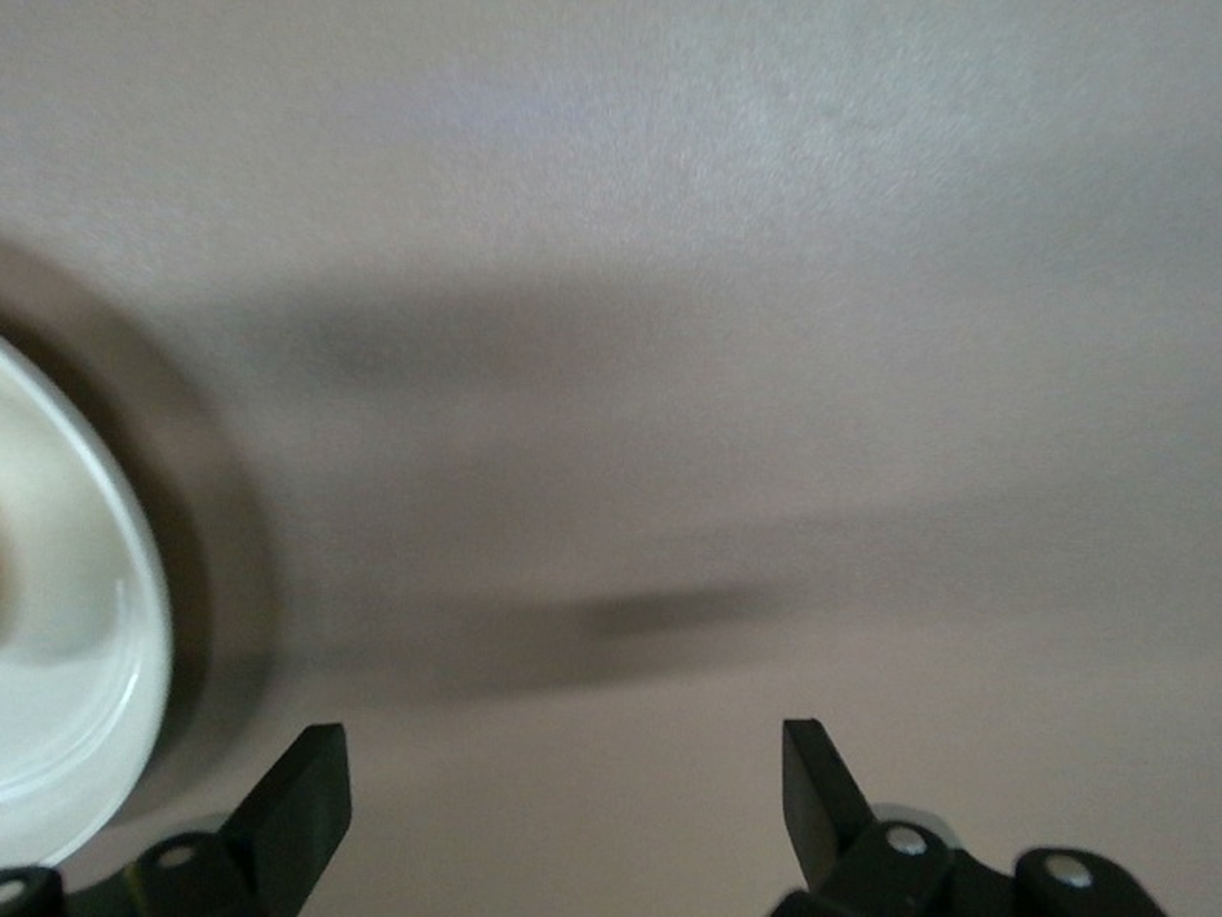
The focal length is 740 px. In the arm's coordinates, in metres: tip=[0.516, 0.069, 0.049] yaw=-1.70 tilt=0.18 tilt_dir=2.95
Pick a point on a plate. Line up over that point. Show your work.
Plate: pixel (86, 654)
Going straight down, the gripper lands at: (578, 611)
Offset right in the picture ≈ -0.144 m
Offset up in the picture ≈ -0.011 m
Picture right, in the arm's axes = (cos(yaw), sin(yaw)) = (cos(-1.70), sin(-1.70)) = (-0.129, -0.992)
Picture up, in the arm's axes = (-sin(yaw), cos(yaw)) = (0.992, -0.129)
Move = offset right · picture right + offset up · picture up = -0.144 · (-0.129, -0.992) + (-0.011) · (0.992, -0.129) = (0.008, 0.144) m
Goal = tip + move = (0.516, 0.069) + (0.008, 0.144) = (0.524, 0.213) m
Length of the move = √(0.008² + 0.144²) = 0.144 m
Already lined up (within 0.02 m)? 0.144 ≥ 0.02, so no
